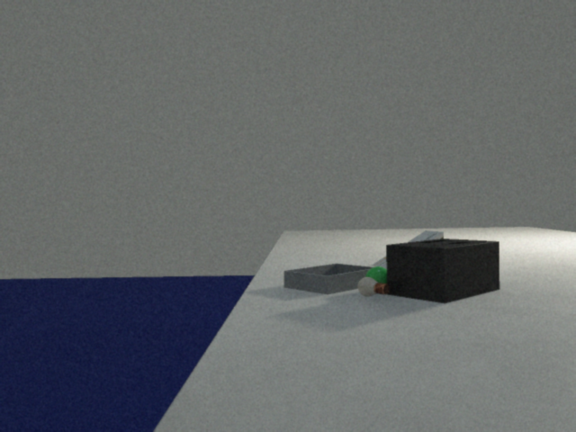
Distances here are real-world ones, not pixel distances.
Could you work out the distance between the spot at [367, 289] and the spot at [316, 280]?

About 66 mm.

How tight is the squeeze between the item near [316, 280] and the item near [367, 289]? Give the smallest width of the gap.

About 29 mm.

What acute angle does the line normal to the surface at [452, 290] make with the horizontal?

About 0 degrees.

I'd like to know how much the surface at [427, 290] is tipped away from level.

About 90 degrees.

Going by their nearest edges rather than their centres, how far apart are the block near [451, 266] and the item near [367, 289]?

About 13 mm.

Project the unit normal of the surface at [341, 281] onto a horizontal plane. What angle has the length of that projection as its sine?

About 90 degrees.

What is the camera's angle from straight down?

About 88 degrees.

